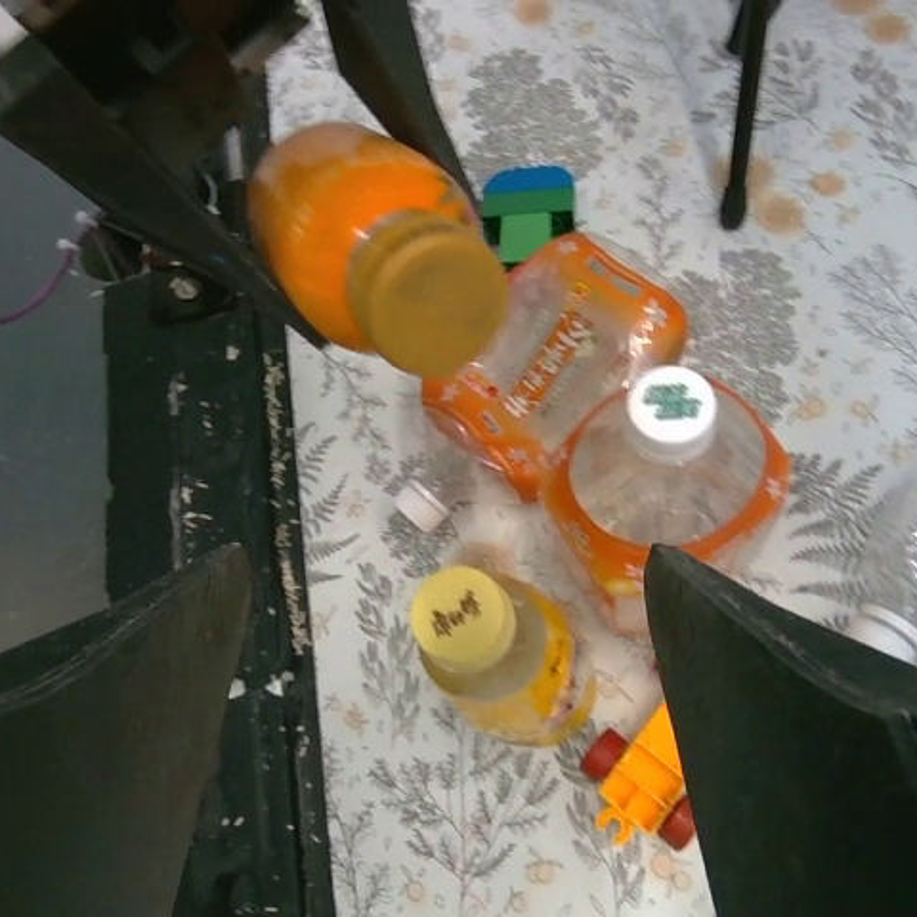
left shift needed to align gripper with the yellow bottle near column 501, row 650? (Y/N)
N

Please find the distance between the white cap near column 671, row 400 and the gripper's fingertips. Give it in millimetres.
132 mm

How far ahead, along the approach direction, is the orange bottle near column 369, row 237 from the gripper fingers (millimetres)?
94 mm

